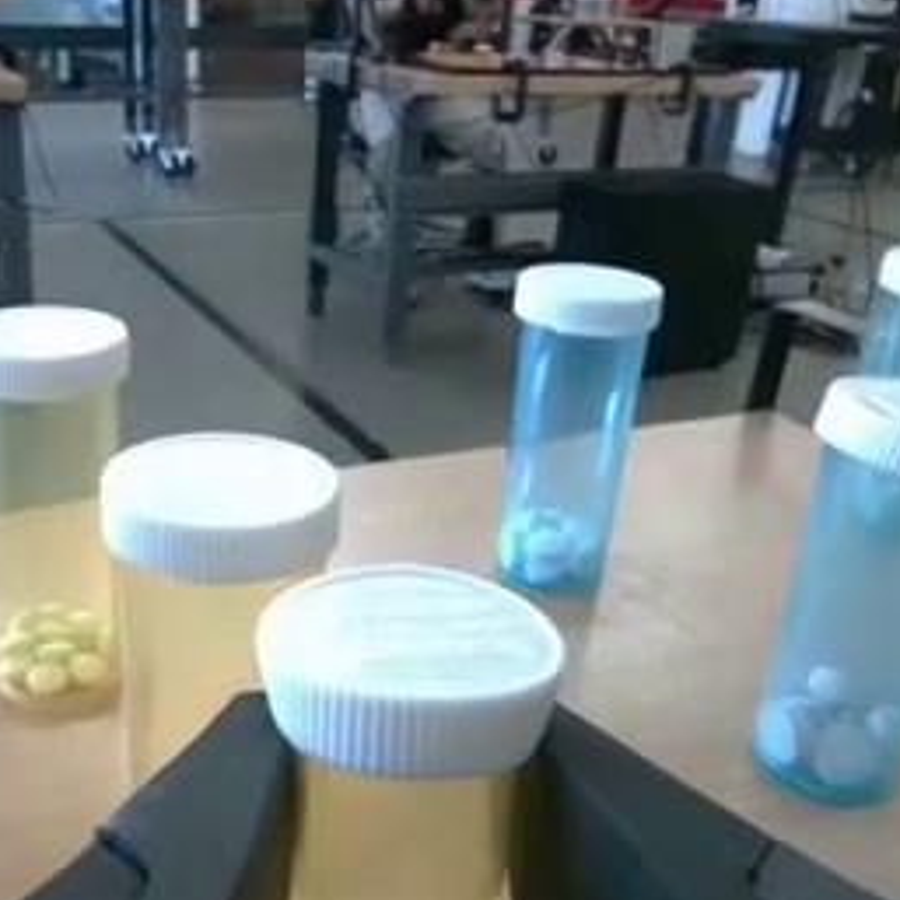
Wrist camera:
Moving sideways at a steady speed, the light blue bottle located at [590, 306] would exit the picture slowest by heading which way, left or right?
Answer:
left
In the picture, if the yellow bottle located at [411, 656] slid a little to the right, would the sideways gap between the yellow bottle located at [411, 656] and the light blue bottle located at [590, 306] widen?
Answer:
no
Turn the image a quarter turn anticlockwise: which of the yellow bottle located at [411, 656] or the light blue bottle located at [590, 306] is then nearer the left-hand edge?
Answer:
the light blue bottle
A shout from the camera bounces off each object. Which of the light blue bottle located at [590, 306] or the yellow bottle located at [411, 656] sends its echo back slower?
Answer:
the light blue bottle
